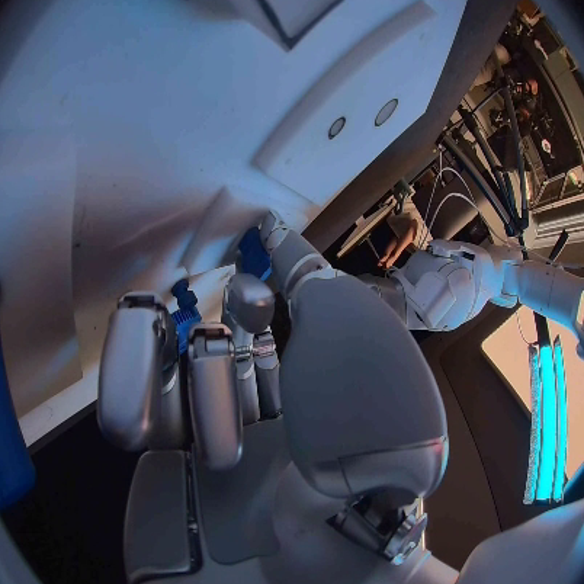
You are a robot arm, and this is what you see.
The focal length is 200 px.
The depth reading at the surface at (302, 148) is 9.2 cm.
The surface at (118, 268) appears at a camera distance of 6.7 cm.
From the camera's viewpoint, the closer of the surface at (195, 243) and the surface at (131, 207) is the surface at (131, 207).
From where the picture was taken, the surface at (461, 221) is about 94.8 cm away.
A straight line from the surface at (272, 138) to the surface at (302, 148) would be 1.8 cm long.
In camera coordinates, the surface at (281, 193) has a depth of 12.7 cm.
